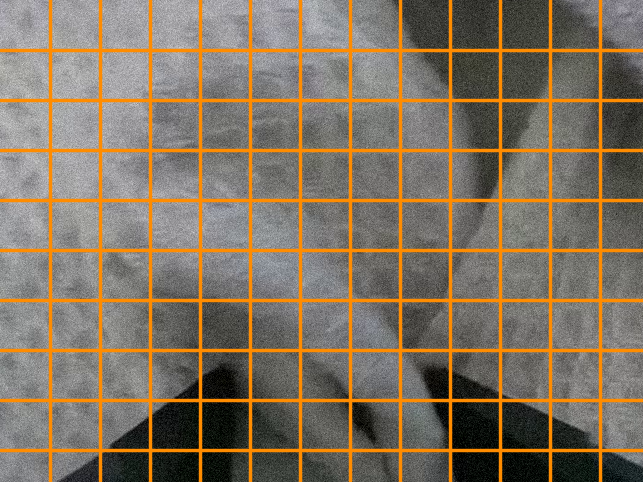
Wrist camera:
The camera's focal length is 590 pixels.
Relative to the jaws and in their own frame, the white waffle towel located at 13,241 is 5.8 cm left, 2.9 cm up and 0.9 cm forward.
